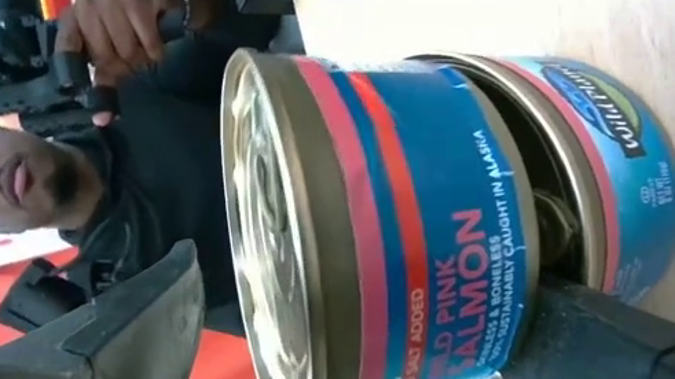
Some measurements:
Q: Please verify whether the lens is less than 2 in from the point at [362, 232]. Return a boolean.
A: false
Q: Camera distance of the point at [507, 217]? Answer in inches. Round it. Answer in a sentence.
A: The point at [507, 217] sits 3 in from the camera.
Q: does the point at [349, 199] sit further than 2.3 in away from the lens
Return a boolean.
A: true
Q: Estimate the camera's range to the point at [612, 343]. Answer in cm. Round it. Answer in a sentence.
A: The range from the camera to the point at [612, 343] is 7 cm.
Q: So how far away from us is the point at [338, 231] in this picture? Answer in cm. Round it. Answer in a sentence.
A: Relative to the camera, the point at [338, 231] sits at a depth of 7 cm.
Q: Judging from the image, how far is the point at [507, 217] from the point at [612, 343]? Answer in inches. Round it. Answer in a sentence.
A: Measured in 3D, the distance from the point at [507, 217] to the point at [612, 343] is 1 in.
